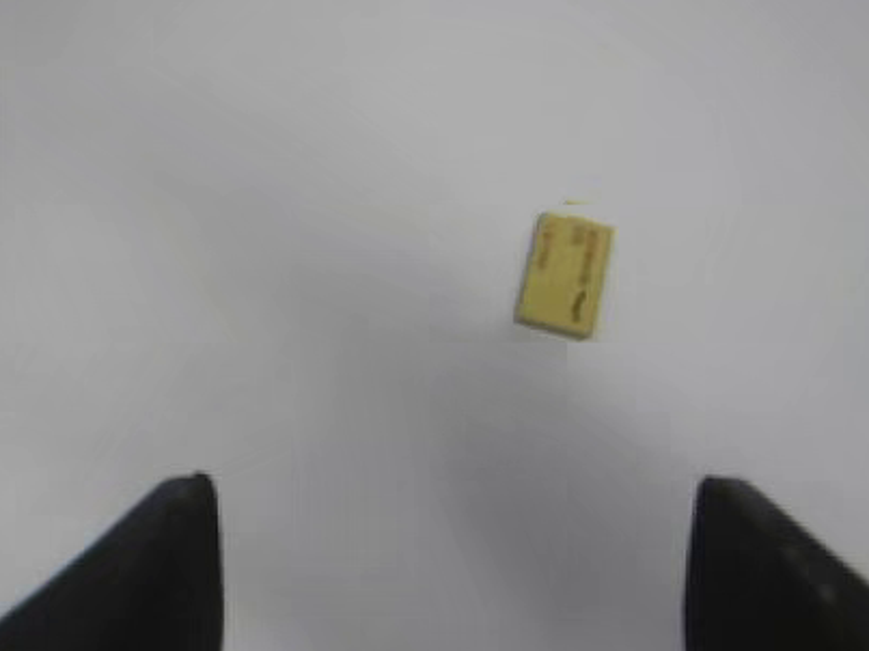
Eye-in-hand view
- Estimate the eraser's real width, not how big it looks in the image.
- 2.2 cm
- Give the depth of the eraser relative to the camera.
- 29.0 cm
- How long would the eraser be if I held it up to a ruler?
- 3.4 cm
